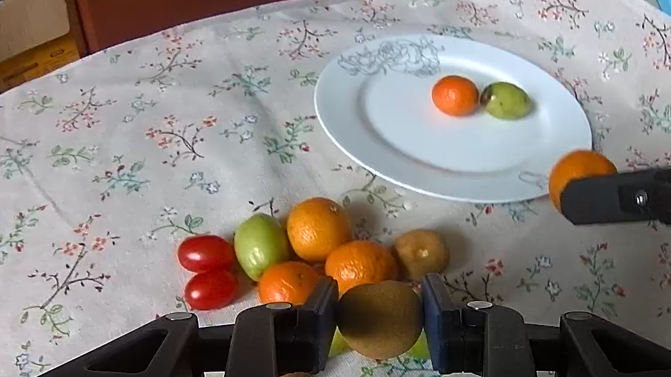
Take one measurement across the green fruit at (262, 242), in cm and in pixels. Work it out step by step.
True span ≈ 2.8 cm
Edges: (237, 260), (283, 228)
Span in the image = √((283 − 237)² + (260 − 228)²) = 56 px
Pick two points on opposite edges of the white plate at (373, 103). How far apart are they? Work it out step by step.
True span ≈ 20.3 cm
Edges: (315, 91), (591, 146)
Span in the image = √((591 − 315)² + (146 − 91)²) = 281 px
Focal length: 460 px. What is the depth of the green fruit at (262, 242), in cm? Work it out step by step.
Distance from the camera = focal length × true span ÷ span in the image = 460 × 2.8 ÷ 56 = 23.0 cm
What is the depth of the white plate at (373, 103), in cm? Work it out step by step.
Distance from the camera = focal length × true span ÷ span in the image = 460 × 20.3 ÷ 281 = 33.2 cm
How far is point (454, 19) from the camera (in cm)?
46.1
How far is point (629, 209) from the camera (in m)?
0.143
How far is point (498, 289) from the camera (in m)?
0.229
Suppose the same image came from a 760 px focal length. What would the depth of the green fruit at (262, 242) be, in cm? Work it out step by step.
Distance from the camera = focal length × true span ÷ span in the image = 760 × 2.8 ÷ 56 = 38.0 cm
